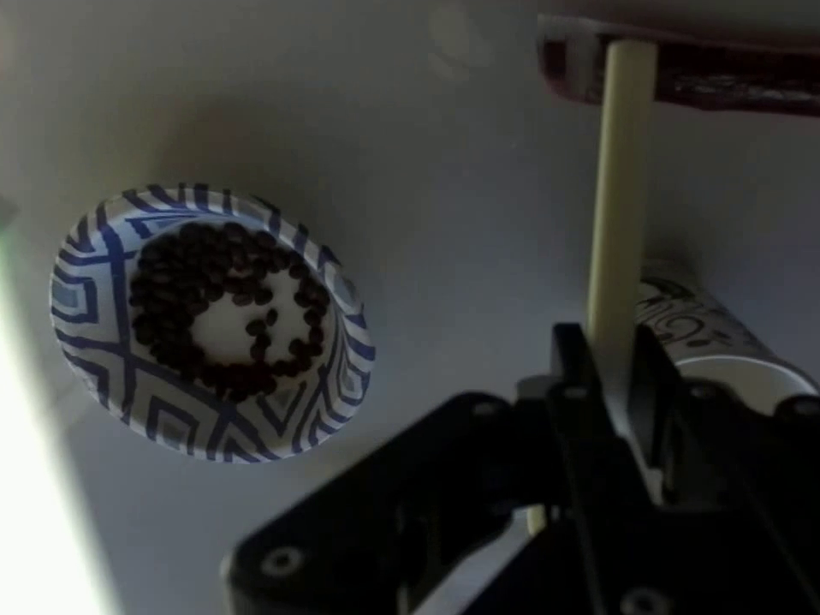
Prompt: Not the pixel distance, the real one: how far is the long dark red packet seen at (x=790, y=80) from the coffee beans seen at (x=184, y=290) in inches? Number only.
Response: 11.4

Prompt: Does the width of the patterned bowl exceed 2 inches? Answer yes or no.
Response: yes

